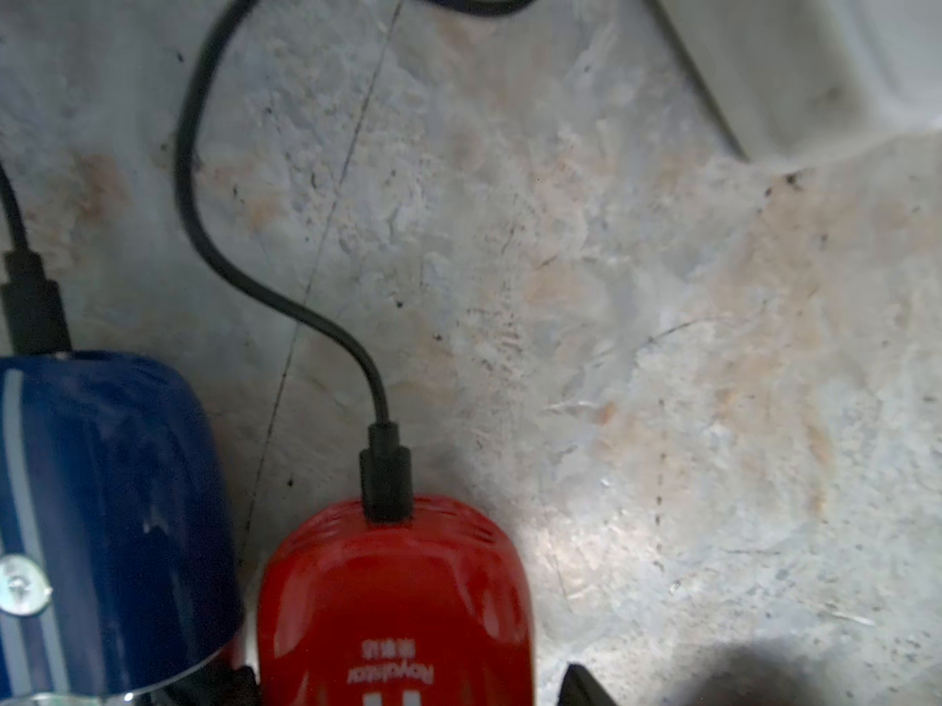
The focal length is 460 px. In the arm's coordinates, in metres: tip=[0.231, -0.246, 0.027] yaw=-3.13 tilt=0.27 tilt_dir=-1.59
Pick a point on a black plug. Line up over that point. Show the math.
Black plug: at (386, 471)
Where the gripper would land: (412, 680)
Offset right in the picture ≈ -0.005 m
Offset up in the picture ≈ 0.042 m
Picture right, in the arm's axes = (cos(yaw), sin(yaw)) = (cos(-3.13), sin(-3.13)) = (-1.000, -0.012)
Picture up, in the arm's axes = (-sin(yaw), cos(yaw)) = (0.012, -1.000)
Move = offset right · picture right + offset up · picture up = -0.005 · (-1.000, -0.012) + 0.042 · (0.012, -1.000) = (0.006, -0.042) m
Goal = tip + move = (0.231, -0.246) + (0.006, -0.042) = (0.237, -0.288) m
Length of the move = √(0.006² + (-0.042)²) = 0.042 m
Lined up to begin with (within 0.02 m)? 0.042 ≥ 0.02, so no
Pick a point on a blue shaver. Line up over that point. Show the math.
Blue shaver: at (47, 543)
Where the gripper would land: (412, 680)
Offset right in the picture ≈ -0.060 m
Offset up in the picture ≈ 0.035 m
Picture right, in the arm's axes = (cos(yaw), sin(yaw)) = (cos(-3.13), sin(-3.13)) = (-1.000, -0.012)
Picture up, in the arm's axes = (-sin(yaw), cos(yaw)) = (0.012, -1.000)
Move = offset right · picture right + offset up · picture up = -0.060 · (-1.000, -0.012) + 0.035 · (0.012, -1.000) = (0.060, -0.034) m
Goal = tip + move = (0.231, -0.246) + (0.060, -0.034) = (0.291, -0.280) m
Length of the move = √(0.060² + (-0.034)²) = 0.069 m
Lined up to begin with (within 0.02 m)? 0.069 ≥ 0.02, so no
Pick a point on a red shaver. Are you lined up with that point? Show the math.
Red shaver: at (393, 642)
Where the gripper would land: (412, 680)
Offset right in the picture ≈ -0.003 m
Offset up in the picture ≈ 0.019 m
Picture right, in the arm's axes = (cos(yaw), sin(yaw)) = (cos(-3.13), sin(-3.13)) = (-1.000, -0.012)
Picture up, in the arm's axes = (-sin(yaw), cos(yaw)) = (0.012, -1.000)
Move = offset right · picture right + offset up · picture up = -0.003 · (-1.000, -0.012) + 0.019 · (0.012, -1.000) = (0.003, -0.019) m
Goal = tip + move = (0.231, -0.246) + (0.003, -0.019) = (0.234, -0.265) m
Length of the move = √(0.003² + (-0.019)²) = 0.019 m
Lined up (within 0.02 m)? 0.019 < 0.02, so yes
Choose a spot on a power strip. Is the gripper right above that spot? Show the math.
Power strip: at (867, 64)
Where the gripper would land: (412, 680)
Offset right in the picture ≈ 0.065 m
Offset up in the picture ≈ 0.100 m
Picture right, in the arm's axes = (cos(yaw), sin(yaw)) = (cos(-3.13), sin(-3.13)) = (-1.000, -0.012)
Picture up, in the arm's axes = (-sin(yaw), cos(yaw)) = (0.012, -1.000)
Move = offset right · picture right + offset up · picture up = 0.065 · (-1.000, -0.012) + 0.100 · (0.012, -1.000) = (-0.064, -0.101) m
Goal = tip + move = (0.231, -0.246) + (-0.064, -0.101) = (0.167, -0.347) m
Length of the move = √((-0.064)² + (-0.101)²) = 0.120 m
Lined up (within 0.02 m)? 0.120 ≥ 0.02, so no
